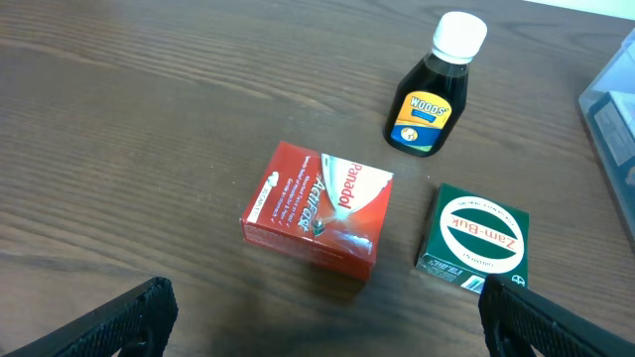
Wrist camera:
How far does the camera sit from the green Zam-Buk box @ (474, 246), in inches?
8.2

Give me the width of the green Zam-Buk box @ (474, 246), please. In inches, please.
2.5

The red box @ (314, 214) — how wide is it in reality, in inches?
3.3

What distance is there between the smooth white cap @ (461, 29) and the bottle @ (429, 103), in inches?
2.1

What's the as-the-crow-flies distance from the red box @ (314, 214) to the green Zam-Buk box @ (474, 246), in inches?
4.2

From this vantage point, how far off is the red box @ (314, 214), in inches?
8.0

